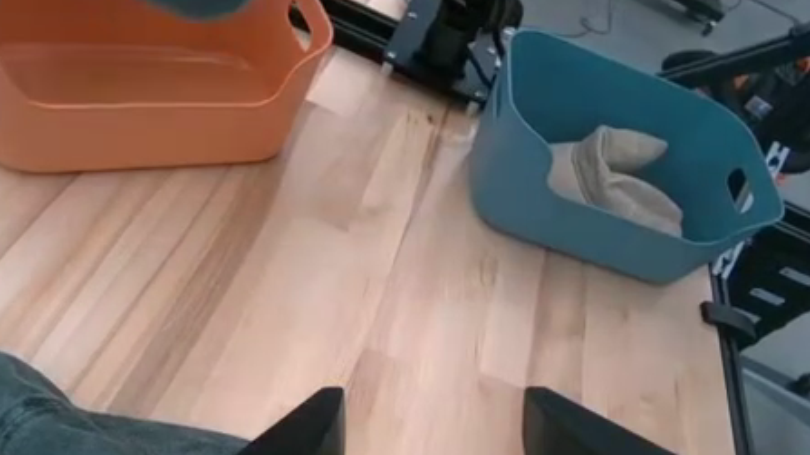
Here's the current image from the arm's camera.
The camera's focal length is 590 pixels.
Operator: Which side edge, right or left, would the blue bin at (x=566, y=91) leave the frame through if it took the shortest horizontal path out?
Robot: right
Operator: For someone facing the lens head-on, which arm, left or right, could reach the blue bin at (x=566, y=91) without crossing their body?
Robot: left
